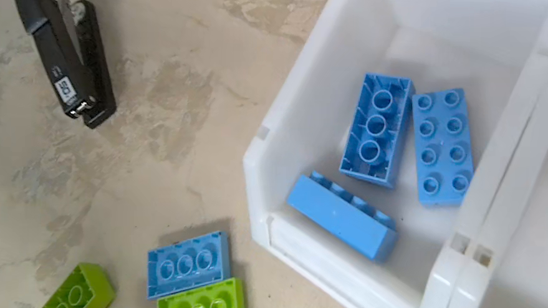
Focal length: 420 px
Sliding the blue studded plastic brick near (365, 229) over to the green lego near (83, 297) would move it in the image in this vertical direction: down.
With the green lego near (83, 297) as the reference, the blue studded plastic brick near (365, 229) lies to the right in the picture.
Carrying the green lego near (83, 297) to the blue lego near (440, 110) means a horizontal move to the right in the frame.
The answer for where the green lego near (83, 297) is vertically in the image relative to the blue lego near (440, 110) is down.
